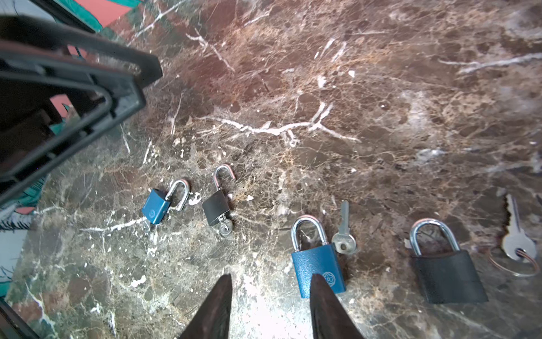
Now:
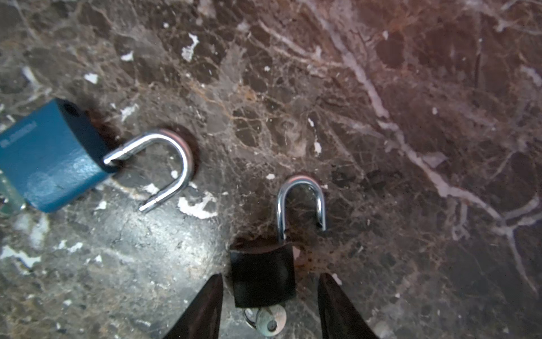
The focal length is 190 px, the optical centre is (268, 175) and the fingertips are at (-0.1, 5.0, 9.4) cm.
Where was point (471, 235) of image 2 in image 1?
[300, 139]
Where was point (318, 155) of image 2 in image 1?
[225, 155]
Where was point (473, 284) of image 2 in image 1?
[316, 159]
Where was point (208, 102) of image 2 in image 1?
[189, 164]
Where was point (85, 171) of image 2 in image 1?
[162, 204]
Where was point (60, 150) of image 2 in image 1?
[156, 201]
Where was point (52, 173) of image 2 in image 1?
[155, 209]
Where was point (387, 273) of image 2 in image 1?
[270, 181]
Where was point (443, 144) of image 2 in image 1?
[267, 117]
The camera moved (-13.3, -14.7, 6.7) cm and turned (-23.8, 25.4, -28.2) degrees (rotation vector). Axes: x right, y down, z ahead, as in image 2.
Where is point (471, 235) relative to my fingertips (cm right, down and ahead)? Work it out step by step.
In image 1: (300, 139)
Lens distortion: small
Corrected for the turn = (300, 139) rotated by (23.8, -25.4, 28.2) degrees = (253, 49)
Parallax in x = 253 - 471 = -218 px
Pixels from centre = 253 - 268 = -15 px
Depth = (focal length * move right - pixels from centre * move ahead) / parallax = (190 * (-13.3) - (-15) * 6.7) / (-218) = (-2527 - (-100.5)) / (-218) = -2426.5 / (-218) = 11.1 cm
Right of the camera: about 11.9 cm
Down from the camera: about 3.2 cm
Offset = (right, down, depth) - fingertips = (11.9, 3.2, 11.1) - (-0.1, 5.0, 9.4) = (12.0, -1.8, 1.7) cm
Between the fingers? no
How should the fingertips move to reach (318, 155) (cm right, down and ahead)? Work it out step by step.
In image 1: (225, 155)
Lens distortion: small
Corrected for the turn = (225, 155) rotated by (23.8, -25.4, 28.2) degrees = (150, -4)
Parallax in x = 150 - 318 = -168 px
Pixels from centre = 150 - 268 = -118 px
Depth = (focal length * move right - pixels from centre * move ahead) / parallax = (190 * (-13.3) - (-118) * 6.7) / (-168) = (-2527 - (-790.6)) / (-168) = -1736.4 / (-168) = 10.3 cm
Right of the camera = (x - centre x) * depth / focal length = (318 - 268) * 10.3 / 190 = 2.7 cm
Down from the camera = (y - centre y) * depth / focal length = (155 - 175) * 10.3 / 190 = -1.1 cm
Offset = (right, down, depth) - fingertips = (2.7, -1.1, 10.3) - (-0.1, 5.0, 9.4) = (2.8, -6.1, 0.9) cm
Between the fingers? no
